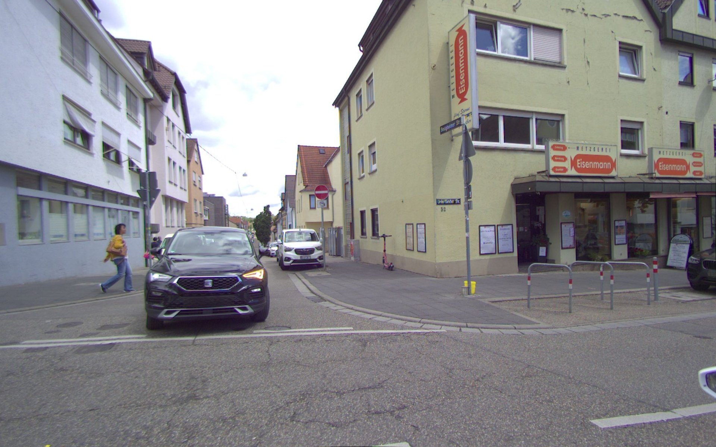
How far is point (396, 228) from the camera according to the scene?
1361 centimetres

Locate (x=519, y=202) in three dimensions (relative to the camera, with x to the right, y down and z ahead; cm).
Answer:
(633, -93, 1466)

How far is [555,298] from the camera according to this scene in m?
7.92

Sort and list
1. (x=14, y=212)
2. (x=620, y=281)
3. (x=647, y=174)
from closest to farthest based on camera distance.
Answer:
(x=620, y=281)
(x=14, y=212)
(x=647, y=174)

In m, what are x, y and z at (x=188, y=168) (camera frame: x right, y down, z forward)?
(-17.53, -5.62, 37.29)

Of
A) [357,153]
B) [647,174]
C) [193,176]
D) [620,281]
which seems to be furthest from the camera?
[193,176]

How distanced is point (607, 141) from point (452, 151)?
22.6ft

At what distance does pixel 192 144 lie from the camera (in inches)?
1576

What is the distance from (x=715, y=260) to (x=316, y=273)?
10.8 m

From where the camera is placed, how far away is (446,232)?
434 inches

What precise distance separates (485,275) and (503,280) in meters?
0.56

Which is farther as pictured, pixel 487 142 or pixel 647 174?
pixel 647 174

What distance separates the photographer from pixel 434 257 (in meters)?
10.8

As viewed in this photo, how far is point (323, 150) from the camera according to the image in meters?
41.4

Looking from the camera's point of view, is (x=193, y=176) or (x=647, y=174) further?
(x=193, y=176)

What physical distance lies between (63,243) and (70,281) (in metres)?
4.00

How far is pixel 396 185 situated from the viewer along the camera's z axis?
13473 mm

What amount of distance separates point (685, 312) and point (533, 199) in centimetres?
704

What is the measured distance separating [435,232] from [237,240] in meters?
5.56

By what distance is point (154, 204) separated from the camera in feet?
83.6

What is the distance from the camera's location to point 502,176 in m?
11.7

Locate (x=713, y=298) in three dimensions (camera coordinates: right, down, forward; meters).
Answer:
(8.15, 1.60, 8.49)
